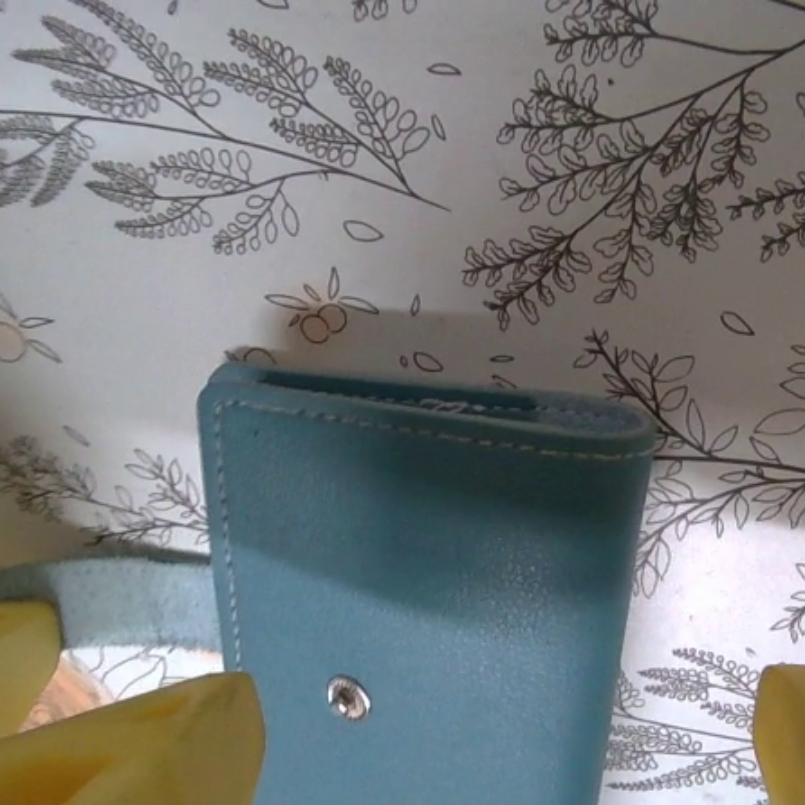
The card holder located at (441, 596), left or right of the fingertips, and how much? left by 1.0 cm
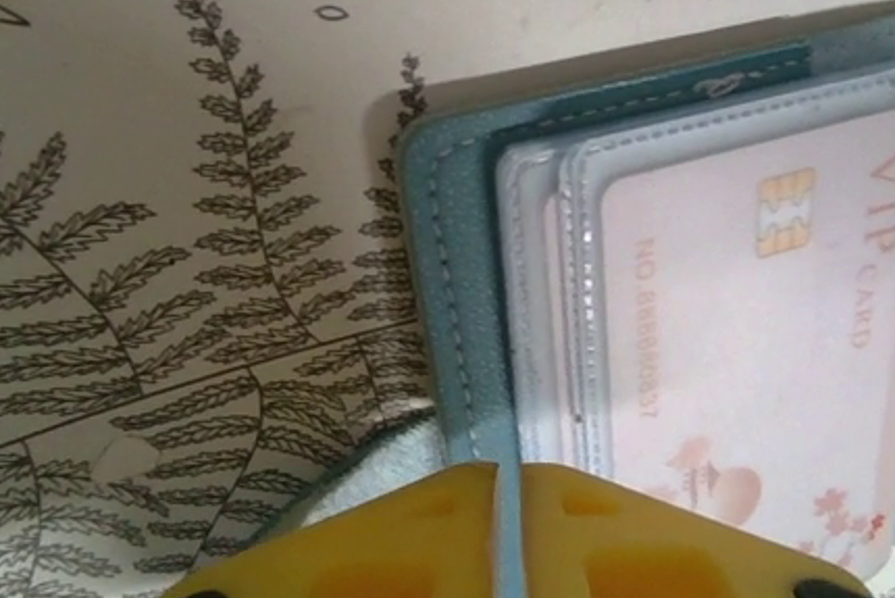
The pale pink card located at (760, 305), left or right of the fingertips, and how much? right by 3.5 cm
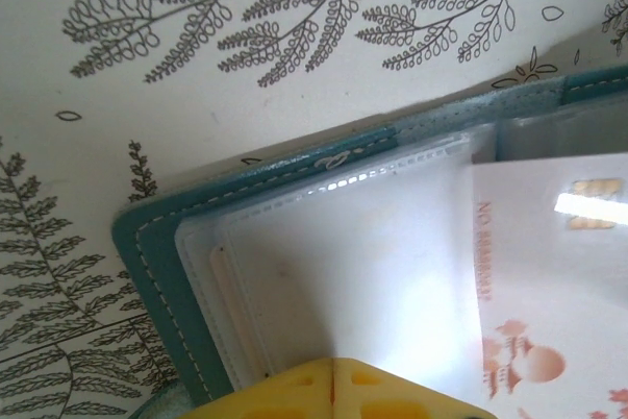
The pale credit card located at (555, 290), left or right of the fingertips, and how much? right by 5.3 cm
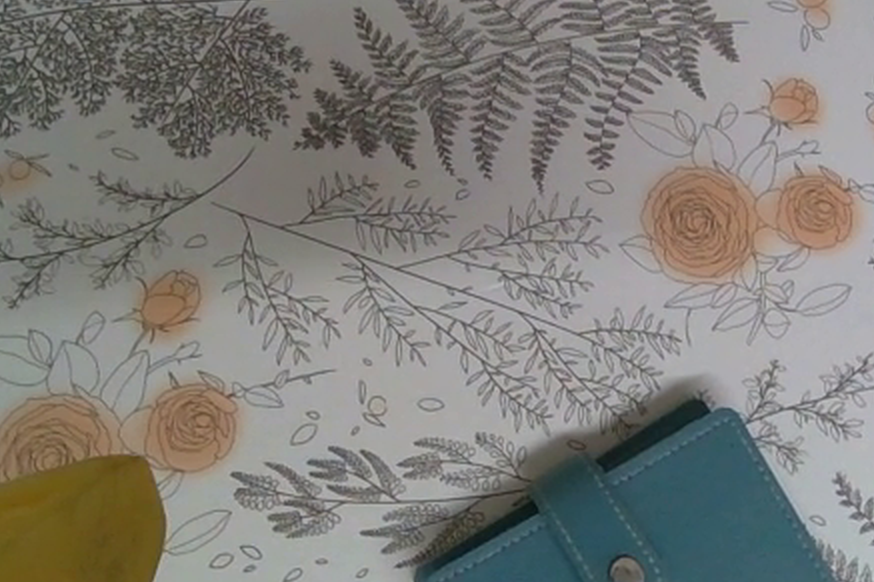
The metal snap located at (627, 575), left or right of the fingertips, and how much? right by 2.4 cm
